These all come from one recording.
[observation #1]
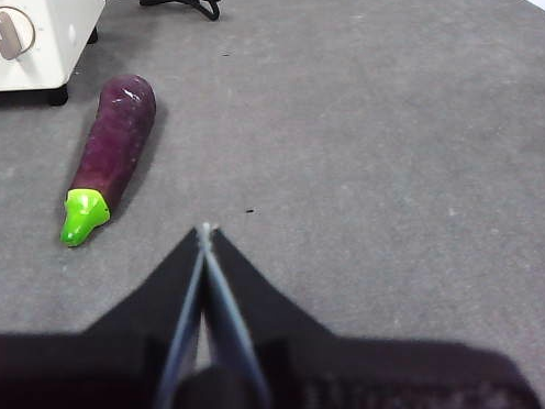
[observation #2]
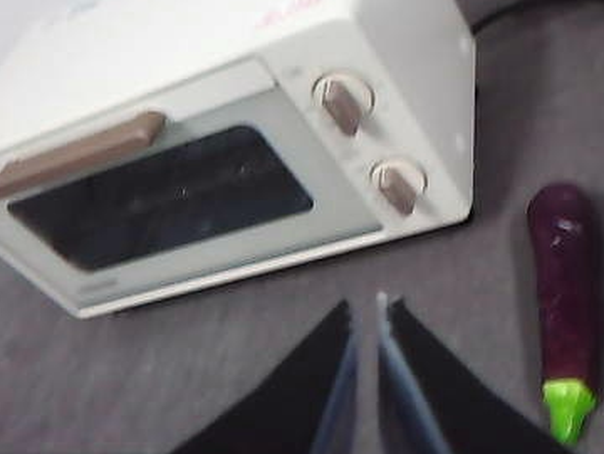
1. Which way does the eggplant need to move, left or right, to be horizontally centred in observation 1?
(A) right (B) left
(A) right
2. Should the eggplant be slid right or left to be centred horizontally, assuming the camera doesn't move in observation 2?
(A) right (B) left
(B) left
